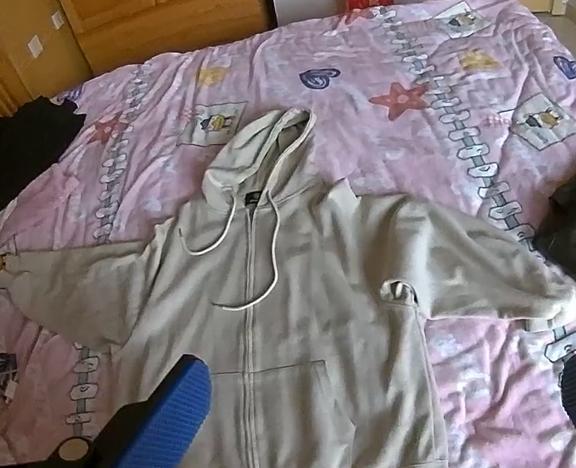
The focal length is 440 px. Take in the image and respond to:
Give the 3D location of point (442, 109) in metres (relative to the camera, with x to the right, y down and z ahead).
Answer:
(0.389, -0.327, 1.046)

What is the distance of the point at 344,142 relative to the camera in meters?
1.043

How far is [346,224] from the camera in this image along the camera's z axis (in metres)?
0.880

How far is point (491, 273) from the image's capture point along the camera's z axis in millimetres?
741

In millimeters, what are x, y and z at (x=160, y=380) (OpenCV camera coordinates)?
(-257, 275, 787)

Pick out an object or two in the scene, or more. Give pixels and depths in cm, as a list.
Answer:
- beige zip-up hoodie (286, 335): 78.2 cm
- pink patterned bed (526, 434): 56.7 cm

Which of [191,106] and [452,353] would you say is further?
[191,106]

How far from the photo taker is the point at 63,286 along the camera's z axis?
3.200 feet

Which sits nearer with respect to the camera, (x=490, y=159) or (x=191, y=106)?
(x=490, y=159)

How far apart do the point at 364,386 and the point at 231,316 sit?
0.293 m

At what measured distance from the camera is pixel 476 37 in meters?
1.224

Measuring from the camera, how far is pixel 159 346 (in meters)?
0.832

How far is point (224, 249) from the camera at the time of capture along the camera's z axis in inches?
36.59

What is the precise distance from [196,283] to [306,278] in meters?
0.237

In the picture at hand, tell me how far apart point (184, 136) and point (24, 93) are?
1.119 m

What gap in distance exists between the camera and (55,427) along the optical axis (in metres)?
0.766

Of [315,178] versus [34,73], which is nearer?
[315,178]

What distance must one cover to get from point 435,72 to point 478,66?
0.135 metres
